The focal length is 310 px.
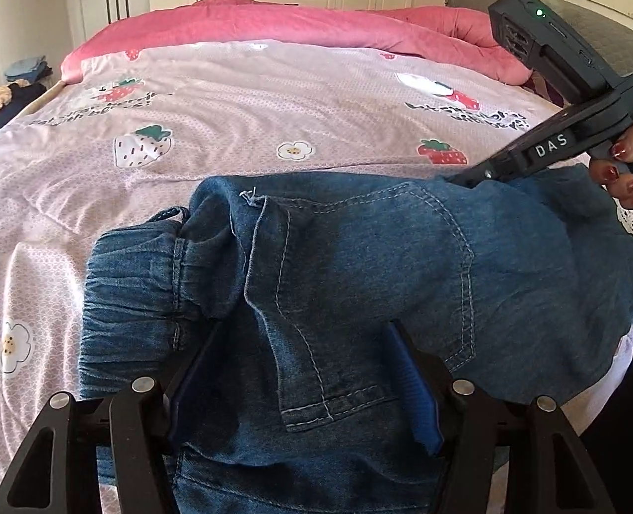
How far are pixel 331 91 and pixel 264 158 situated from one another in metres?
0.20

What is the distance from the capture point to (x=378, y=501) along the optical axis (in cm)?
7.7

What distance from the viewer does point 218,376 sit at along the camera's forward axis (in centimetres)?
9.4

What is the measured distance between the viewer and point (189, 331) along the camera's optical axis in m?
0.10

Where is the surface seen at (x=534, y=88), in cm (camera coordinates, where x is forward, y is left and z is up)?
(83.1, -87.0, 65.4)

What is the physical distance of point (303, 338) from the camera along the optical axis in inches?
3.90

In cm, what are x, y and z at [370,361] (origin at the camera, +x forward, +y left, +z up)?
(10.2, -1.9, -3.7)

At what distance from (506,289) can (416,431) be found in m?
0.10

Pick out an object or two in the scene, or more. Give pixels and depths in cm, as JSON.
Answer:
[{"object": "pink bedspread", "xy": [252, 99], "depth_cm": 32.7}]

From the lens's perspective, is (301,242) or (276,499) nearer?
(276,499)

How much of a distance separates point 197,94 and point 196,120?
3.82 inches

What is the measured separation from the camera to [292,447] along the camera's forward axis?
8.1 cm

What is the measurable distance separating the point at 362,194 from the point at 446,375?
3.92 inches

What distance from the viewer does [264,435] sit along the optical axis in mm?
83

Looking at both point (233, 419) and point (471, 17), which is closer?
point (233, 419)

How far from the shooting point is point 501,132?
367 millimetres

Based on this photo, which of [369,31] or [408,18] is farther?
[408,18]

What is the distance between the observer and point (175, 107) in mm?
310
